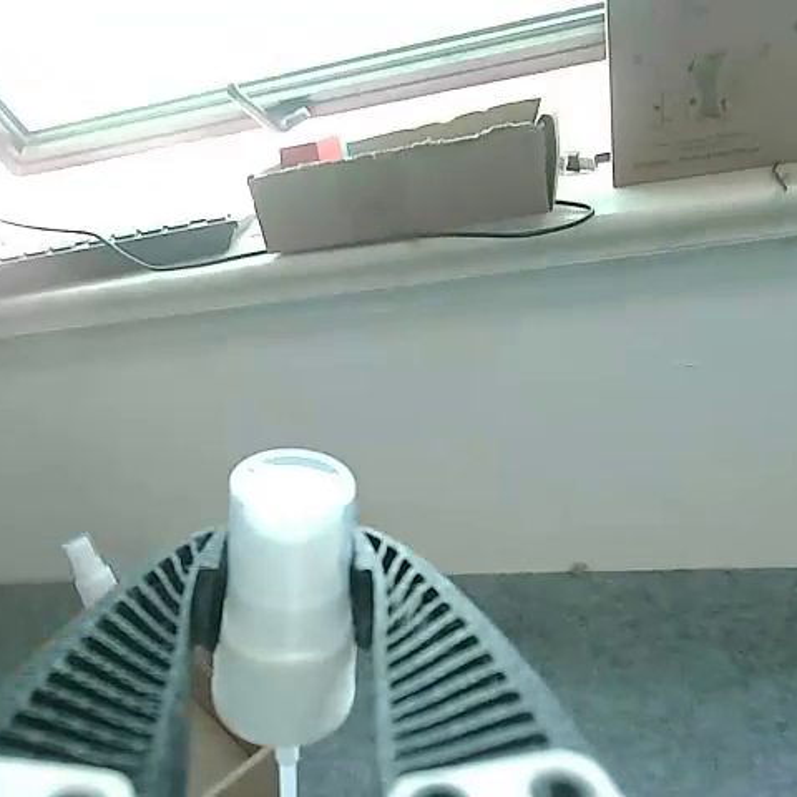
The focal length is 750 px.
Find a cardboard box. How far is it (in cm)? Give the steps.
Position in the image: (479, 166)
Endpoints: (256, 212), (557, 151)
Size in the image = √((557 - 256)² + (212 - 151)²) = 307 px
True size ≈ 18.1 cm
Distance from the camera = focal length × true size / size in the image = 750 × 18.1 / 307 = 44.2 cm
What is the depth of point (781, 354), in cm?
45.6
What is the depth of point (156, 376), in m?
0.57
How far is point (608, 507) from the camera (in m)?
0.53
